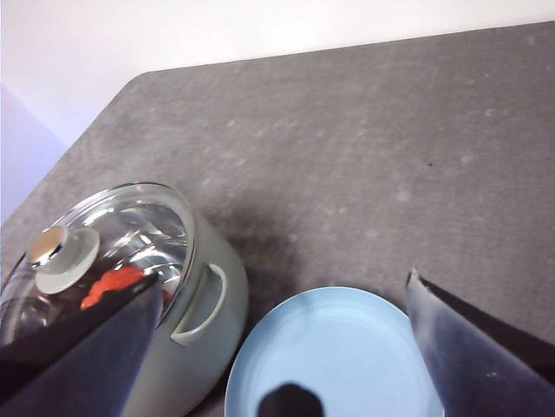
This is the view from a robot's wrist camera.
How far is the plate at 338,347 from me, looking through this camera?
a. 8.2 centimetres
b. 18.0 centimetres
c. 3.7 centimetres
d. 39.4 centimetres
d.
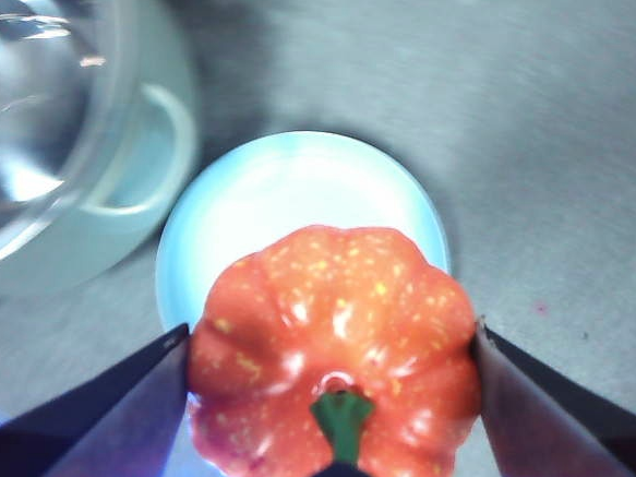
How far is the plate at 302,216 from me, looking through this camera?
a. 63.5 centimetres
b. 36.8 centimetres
b.
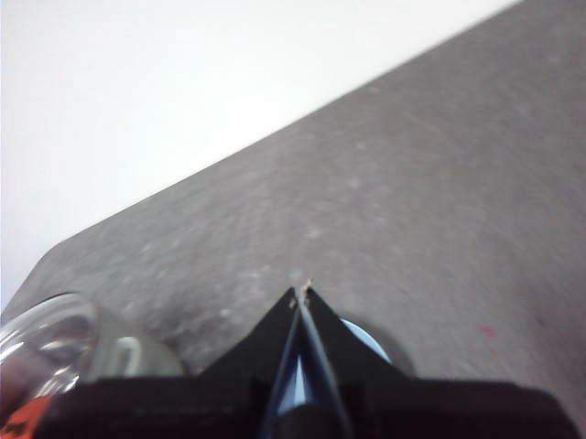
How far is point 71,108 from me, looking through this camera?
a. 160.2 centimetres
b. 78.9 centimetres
b.
